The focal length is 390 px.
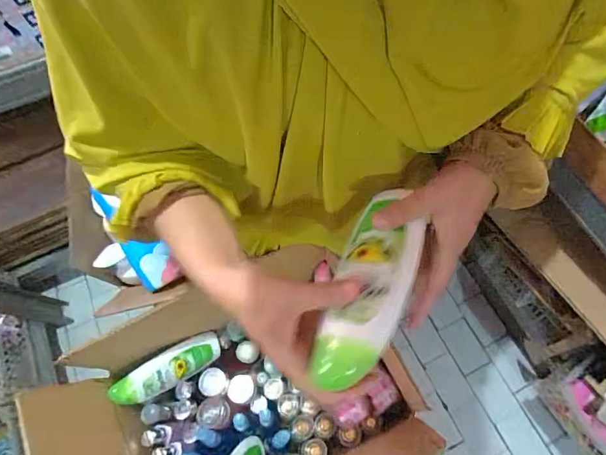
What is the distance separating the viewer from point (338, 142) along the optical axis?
293mm

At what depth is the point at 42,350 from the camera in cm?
118.0

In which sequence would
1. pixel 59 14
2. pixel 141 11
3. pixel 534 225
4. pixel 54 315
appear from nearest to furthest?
1. pixel 141 11
2. pixel 59 14
3. pixel 534 225
4. pixel 54 315

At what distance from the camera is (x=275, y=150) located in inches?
12.33

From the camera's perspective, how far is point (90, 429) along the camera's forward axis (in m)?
1.235

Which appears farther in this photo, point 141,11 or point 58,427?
point 58,427

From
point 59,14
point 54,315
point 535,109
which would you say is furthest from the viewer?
point 54,315

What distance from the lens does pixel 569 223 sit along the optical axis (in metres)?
0.684

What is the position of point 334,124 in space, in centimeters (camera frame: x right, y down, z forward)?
(2.3, -7.3, 27.9)

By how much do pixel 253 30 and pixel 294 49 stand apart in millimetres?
26

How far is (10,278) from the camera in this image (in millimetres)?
1151

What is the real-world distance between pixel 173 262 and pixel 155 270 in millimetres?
29

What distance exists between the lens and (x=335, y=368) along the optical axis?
275mm

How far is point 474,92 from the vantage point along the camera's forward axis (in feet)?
0.908

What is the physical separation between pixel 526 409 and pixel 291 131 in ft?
3.975

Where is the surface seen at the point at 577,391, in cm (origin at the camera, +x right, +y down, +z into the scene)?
(59.7, 35.6, 82.3)

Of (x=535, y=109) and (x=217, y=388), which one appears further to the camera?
(x=217, y=388)

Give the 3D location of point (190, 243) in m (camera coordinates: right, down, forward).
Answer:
(-0.096, 0.013, 0.340)

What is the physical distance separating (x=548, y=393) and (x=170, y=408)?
0.801 metres

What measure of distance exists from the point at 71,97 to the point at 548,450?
135.3 cm

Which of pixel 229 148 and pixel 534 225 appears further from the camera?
pixel 534 225

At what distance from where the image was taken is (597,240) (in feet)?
1.881

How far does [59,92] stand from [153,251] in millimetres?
334
